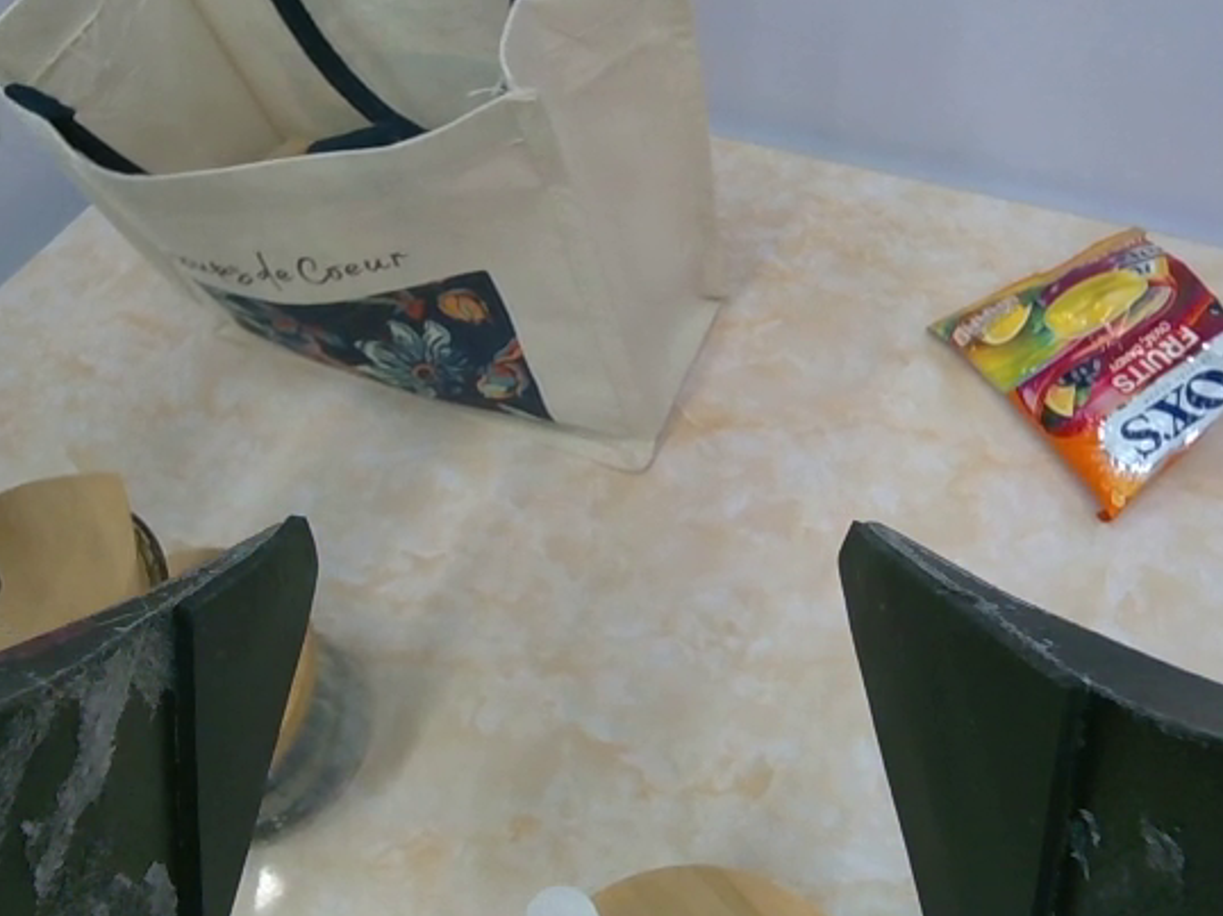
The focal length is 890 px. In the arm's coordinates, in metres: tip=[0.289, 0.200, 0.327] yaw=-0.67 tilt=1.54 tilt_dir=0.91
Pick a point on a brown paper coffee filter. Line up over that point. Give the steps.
Brown paper coffee filter: pixel (57, 537)
Going straight down, the gripper lands at: (682, 895)
Error right in the image: about -0.198 m
Error up in the image: about 0.079 m
Image right, in the arm's axes = (cos(yaw), sin(yaw)) = (cos(-0.67), sin(-0.67)) = (0.784, -0.621)
Image up, in the arm's axes = (-sin(yaw), cos(yaw)) = (0.621, 0.784)
Move = error right * image right + error up * image up = -0.198 * (0.784, -0.621) + 0.079 * (0.621, 0.784) = (-0.106, 0.185) m
New position = tip + move = (0.289, 0.200) + (-0.106, 0.185) = (0.183, 0.385) m
Distance to move = sqrt((-0.106)^2 + 0.185^2) = 0.213 m
Lined up to begin with (within 0.02 m)? 0.213 >= 0.02, so no
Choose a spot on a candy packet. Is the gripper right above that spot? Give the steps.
Candy packet: pixel (1112, 346)
Going straight down, the gripper lands at: (682, 895)
Error right in the image: about 0.246 m
Error up in the image: about 0.245 m
Image right, in the arm's axes = (cos(yaw), sin(yaw)) = (cos(-0.67), sin(-0.67)) = (0.784, -0.621)
Image up, in the arm's axes = (-sin(yaw), cos(yaw)) = (0.621, 0.784)
Move = error right * image right + error up * image up = 0.246 * (0.784, -0.621) + 0.245 * (0.621, 0.784) = (0.345, 0.039) m
New position = tip + move = (0.289, 0.200) + (0.345, 0.039) = (0.634, 0.239) m
Distance to move = sqrt(0.345^2 + 0.039^2) = 0.347 m
Lined up (within 0.02 m)? 0.347 >= 0.02, so no
